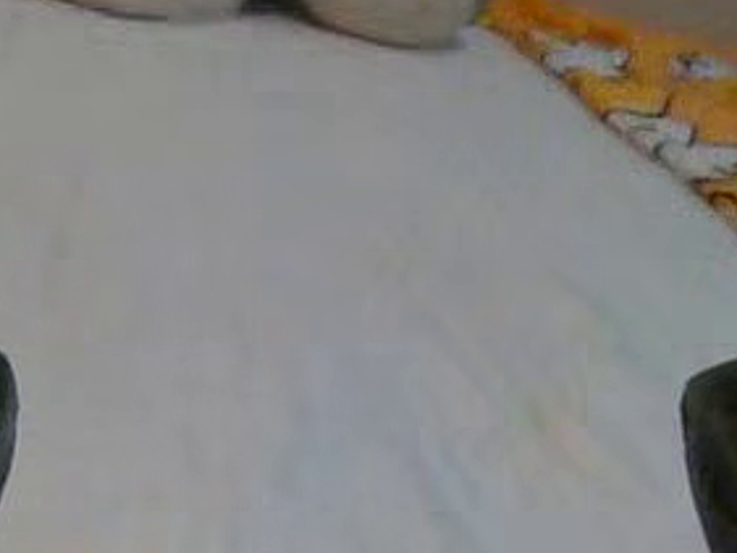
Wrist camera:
Prompt: What's the camera depth reading for the point at 698,234?
A: 376 millimeters
B: 776 millimeters
C: 540 millimeters
Response: B: 776 millimeters

Prompt: what depth is the point at 434,271 at
A: 624 millimeters
B: 1296 millimeters
Response: A: 624 millimeters

Prompt: How far off is the point at 74,77 from whoever took this picture?
A: 824 millimeters
B: 1357 millimeters
Response: A: 824 millimeters

Prompt: How much distance separates the camera from the point at 735,300?
A: 674 millimeters
B: 356 millimeters
Response: A: 674 millimeters

Prompt: I need to know if the point at 654,200 is closer than 530 millimeters to the camera.
A: No
B: Yes
Response: A: No

Prompt: What's the camera's distance to the point at 116,292?
A: 731 millimeters
B: 516 millimeters
C: 258 millimeters
D: 365 millimeters
Response: B: 516 millimeters

Prompt: At what distance from the camera does the point at 557,483 appear?
A: 200 millimeters
B: 134 millimeters
C: 300 millimeters
D: 450 millimeters
Response: D: 450 millimeters

Prompt: How much distance lies between the point at 698,234 and the point at 654,200, point to point?
A: 152 millimeters
B: 61 millimeters
C: 240 millimeters
D: 96 millimeters
Response: B: 61 millimeters

